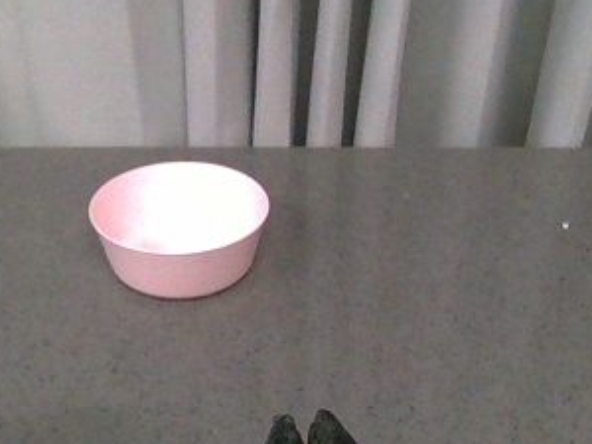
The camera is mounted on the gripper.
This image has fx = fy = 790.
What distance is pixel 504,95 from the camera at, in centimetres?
It's 73.1 centimetres away.

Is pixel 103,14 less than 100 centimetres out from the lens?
yes

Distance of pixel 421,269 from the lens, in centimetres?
54.9 centimetres or so.

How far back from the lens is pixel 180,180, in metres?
About 0.581 metres from the camera.

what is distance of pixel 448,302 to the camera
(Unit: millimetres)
About 518 millimetres from the camera.

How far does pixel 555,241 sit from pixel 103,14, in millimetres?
Approximately 391 millimetres.

